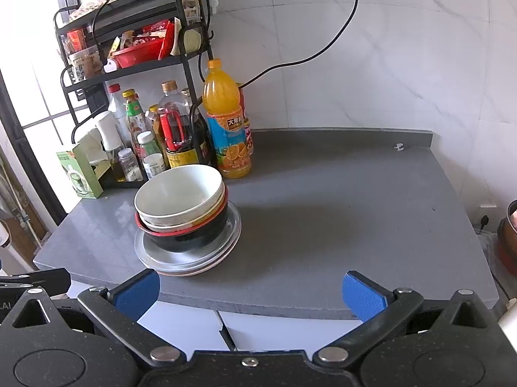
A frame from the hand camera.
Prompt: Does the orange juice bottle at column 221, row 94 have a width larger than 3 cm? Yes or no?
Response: Yes.

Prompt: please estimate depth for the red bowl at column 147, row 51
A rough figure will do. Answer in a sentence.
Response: The range from the camera to the red bowl at column 147, row 51 is 55 cm.

